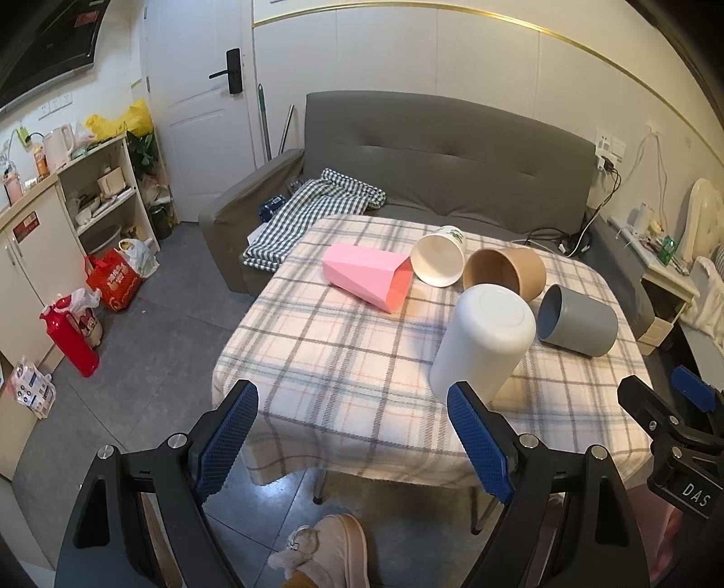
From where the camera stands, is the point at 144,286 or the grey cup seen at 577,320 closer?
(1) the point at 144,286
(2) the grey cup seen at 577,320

2

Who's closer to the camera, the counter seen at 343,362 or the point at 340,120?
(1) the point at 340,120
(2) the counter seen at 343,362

2

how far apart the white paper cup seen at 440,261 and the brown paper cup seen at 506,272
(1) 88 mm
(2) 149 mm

1

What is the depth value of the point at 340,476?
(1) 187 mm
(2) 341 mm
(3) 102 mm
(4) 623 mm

4

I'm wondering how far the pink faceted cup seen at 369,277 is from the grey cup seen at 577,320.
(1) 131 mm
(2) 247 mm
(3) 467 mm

2

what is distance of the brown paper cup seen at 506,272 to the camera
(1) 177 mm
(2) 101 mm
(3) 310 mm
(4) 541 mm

3

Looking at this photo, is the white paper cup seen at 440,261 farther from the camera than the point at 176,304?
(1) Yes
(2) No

2

